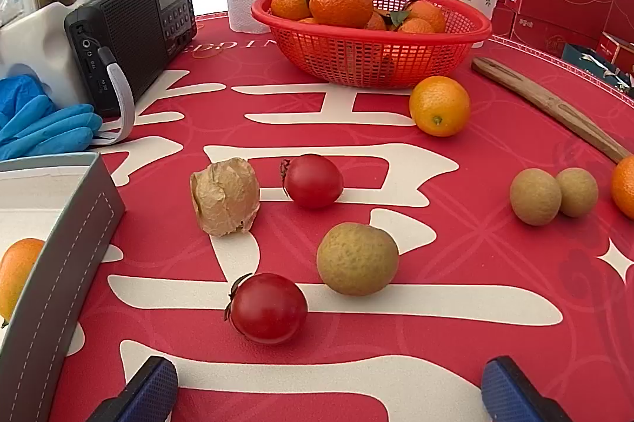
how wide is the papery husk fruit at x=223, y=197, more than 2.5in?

no

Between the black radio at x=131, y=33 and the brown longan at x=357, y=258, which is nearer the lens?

the brown longan

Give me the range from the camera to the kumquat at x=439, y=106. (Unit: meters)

0.163m

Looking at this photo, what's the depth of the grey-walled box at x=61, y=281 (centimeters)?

10.8cm

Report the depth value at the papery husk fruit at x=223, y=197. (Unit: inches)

5.1in

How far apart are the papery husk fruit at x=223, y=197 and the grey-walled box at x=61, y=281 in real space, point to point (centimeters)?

7.1cm

